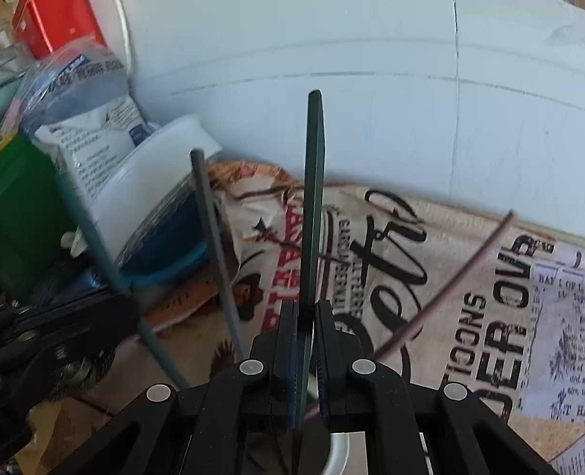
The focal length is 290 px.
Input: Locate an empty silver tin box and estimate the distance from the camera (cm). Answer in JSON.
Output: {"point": null, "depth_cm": null}
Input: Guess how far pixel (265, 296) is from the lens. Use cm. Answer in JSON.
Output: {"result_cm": 29.9}
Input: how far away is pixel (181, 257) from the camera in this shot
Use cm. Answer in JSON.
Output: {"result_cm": 28.9}
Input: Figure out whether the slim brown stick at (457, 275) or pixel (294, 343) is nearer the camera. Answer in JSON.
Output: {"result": "pixel (294, 343)"}
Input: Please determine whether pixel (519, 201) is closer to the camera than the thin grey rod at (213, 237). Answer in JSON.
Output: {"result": false}
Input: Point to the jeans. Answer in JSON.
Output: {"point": null}
